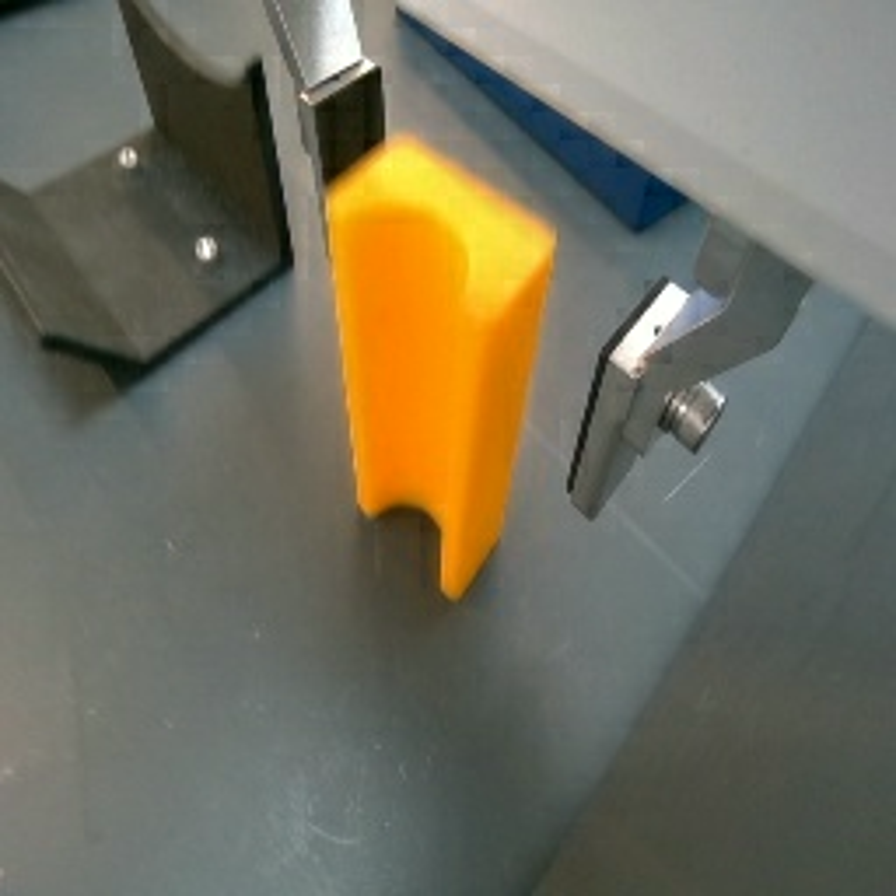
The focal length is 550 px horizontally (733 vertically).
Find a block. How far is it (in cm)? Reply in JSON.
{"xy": [439, 278], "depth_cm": 13.4}
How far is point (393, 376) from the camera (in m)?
0.160
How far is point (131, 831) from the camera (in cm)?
15.5
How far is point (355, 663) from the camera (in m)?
0.179
